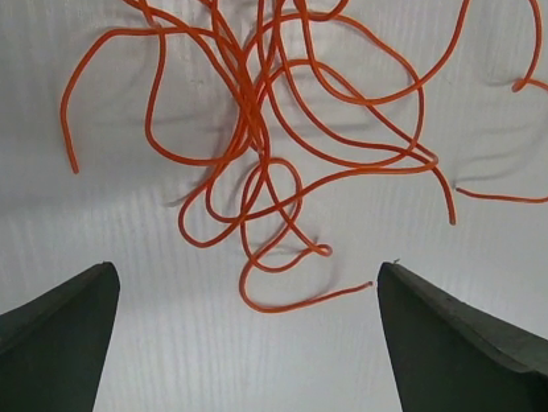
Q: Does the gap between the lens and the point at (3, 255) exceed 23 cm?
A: no
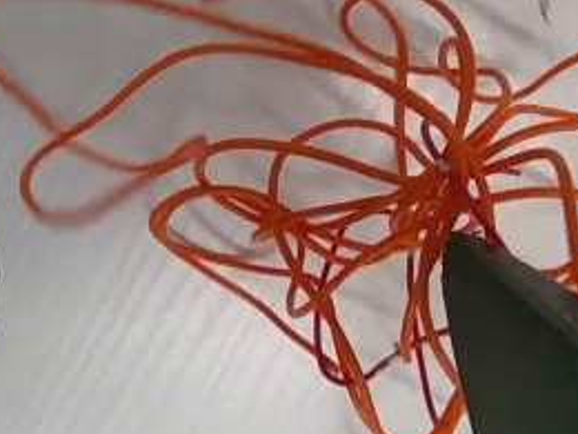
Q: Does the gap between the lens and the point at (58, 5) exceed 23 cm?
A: no
